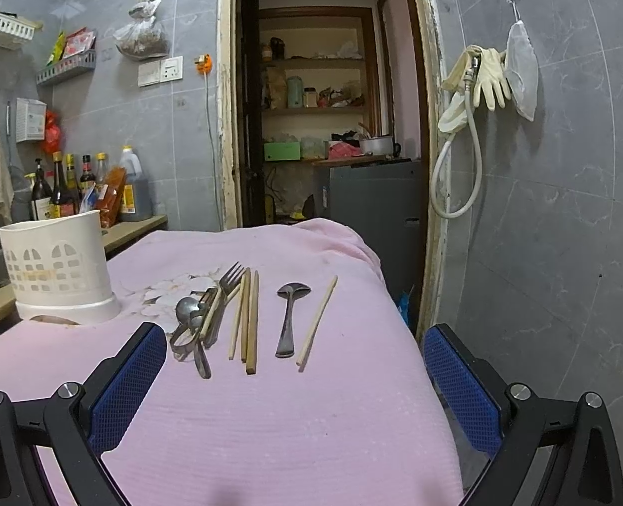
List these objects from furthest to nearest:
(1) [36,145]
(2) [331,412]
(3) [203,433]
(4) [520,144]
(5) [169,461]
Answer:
(1) [36,145]
(4) [520,144]
(2) [331,412]
(3) [203,433]
(5) [169,461]

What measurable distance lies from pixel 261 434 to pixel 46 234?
0.32 meters

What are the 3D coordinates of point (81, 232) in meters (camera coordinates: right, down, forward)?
(-0.262, -0.020, 0.280)

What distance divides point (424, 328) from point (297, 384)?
1.07 m

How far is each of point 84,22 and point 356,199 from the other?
144.8 centimetres

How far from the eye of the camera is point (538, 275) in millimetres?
632

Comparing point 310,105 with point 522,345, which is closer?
point 522,345

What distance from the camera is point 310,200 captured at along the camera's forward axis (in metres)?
1.92

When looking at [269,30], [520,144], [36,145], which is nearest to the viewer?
[520,144]

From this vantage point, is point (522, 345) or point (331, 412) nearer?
point (331, 412)

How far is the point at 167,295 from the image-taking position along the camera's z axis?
0.38 meters

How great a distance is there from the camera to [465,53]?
69.9 cm

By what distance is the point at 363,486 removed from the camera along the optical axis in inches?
5.39

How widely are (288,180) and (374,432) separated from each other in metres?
2.17

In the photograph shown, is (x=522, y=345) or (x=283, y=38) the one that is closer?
(x=522, y=345)

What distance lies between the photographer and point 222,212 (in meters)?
0.98

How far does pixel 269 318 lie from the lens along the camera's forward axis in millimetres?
330

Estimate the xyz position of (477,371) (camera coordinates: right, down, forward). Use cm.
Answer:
(5.0, 3.6, 7.8)

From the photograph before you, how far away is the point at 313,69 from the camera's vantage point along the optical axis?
6.684 feet

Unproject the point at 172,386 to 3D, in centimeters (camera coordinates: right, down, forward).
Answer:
(-11.2, 11.2, 21.8)

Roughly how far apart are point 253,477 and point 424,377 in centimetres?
15.5

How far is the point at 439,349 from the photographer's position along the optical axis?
0.10 m

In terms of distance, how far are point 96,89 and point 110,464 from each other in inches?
47.49
